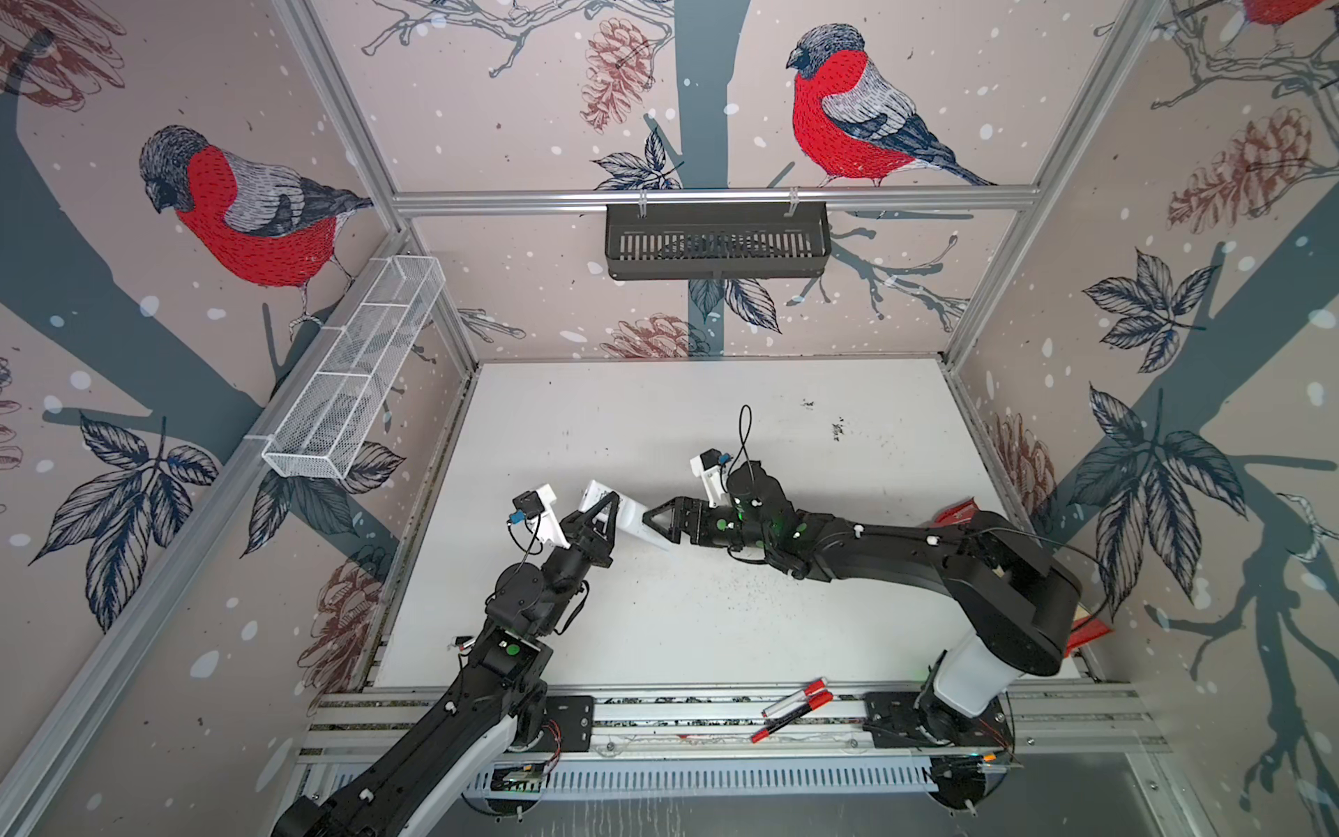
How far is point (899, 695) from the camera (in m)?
0.762
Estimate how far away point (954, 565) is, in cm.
47.5
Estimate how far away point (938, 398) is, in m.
1.171
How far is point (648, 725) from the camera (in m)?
0.760
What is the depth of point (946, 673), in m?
0.611
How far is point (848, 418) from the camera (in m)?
1.124
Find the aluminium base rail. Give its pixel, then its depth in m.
(735, 744), 0.735 m
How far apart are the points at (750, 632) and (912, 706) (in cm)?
25.5
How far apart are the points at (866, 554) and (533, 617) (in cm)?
39.9
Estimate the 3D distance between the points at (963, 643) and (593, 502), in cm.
49.5
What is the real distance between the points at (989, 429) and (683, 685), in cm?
85.8
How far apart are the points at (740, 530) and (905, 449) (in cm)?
52.5
